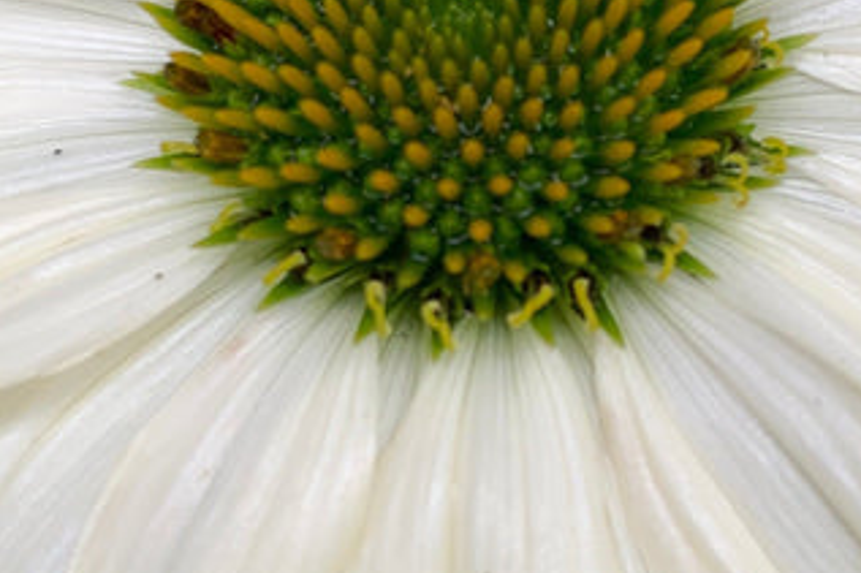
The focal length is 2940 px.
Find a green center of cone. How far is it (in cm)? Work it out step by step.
Position in the image: (465, 44)
Opposite edges: (161, 23), (775, 66)
Apparent size = √((775 - 161)² + (66 - 23)²) = 616 px
True size ≈ 3.9 cm
Distance from the camera = focal length · true size / apparent size = 2940 · 3.9 / 616 = 18.6 cm
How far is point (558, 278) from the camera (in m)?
0.18
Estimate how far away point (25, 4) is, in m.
0.18
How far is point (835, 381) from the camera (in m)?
0.17
